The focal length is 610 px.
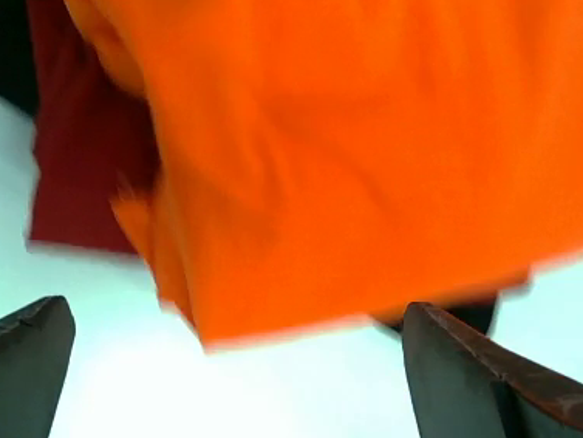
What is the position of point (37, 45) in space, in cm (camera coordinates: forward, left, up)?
(22.6, 9.6, 6.6)

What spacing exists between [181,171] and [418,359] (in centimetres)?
9.9

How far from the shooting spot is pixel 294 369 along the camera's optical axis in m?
0.329

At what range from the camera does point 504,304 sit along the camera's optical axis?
1.208ft

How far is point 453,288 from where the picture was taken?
0.249 metres

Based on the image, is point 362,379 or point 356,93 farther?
point 362,379

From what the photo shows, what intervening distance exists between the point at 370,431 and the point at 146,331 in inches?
5.67

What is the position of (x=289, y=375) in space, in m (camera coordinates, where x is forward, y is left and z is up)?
(0.328, 0.001, -0.085)

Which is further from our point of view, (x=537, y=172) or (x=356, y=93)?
(x=537, y=172)

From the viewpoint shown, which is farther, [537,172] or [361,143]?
[537,172]

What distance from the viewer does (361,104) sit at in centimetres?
21.5

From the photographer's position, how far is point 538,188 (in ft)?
0.801

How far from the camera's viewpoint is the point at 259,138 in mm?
198

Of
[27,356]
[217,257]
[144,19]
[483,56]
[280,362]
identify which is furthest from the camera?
[280,362]

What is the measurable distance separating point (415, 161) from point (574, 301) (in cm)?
22.0

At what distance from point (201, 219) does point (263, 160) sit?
0.093 ft

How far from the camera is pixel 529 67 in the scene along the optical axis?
9.39 inches

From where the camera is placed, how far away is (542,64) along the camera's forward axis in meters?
0.240

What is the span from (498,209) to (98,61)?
161mm

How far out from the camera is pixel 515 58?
9.31 inches

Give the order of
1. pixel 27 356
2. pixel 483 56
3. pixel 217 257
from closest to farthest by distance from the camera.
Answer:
pixel 27 356 → pixel 217 257 → pixel 483 56

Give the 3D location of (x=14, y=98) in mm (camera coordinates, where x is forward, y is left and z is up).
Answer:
(246, 114, 50)

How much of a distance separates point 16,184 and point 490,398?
242 millimetres
